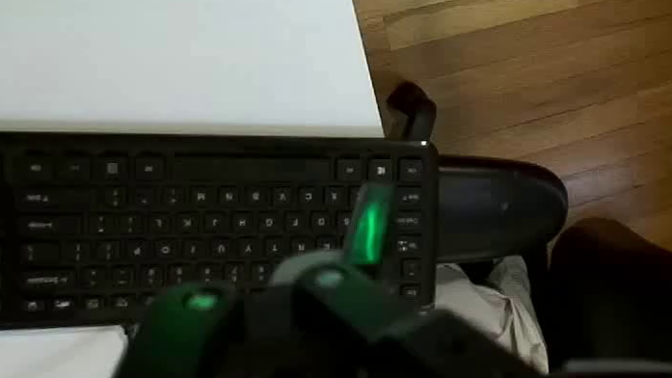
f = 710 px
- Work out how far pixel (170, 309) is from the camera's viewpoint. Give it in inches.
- 4.4 inches.
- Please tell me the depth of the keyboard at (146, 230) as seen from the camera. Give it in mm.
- 539 millimeters.
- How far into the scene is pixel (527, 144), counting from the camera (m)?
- 1.314 meters.
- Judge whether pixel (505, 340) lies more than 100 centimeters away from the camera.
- No.
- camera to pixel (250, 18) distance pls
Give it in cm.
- 52.4 centimeters.
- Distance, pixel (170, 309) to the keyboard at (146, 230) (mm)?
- 441 millimeters.
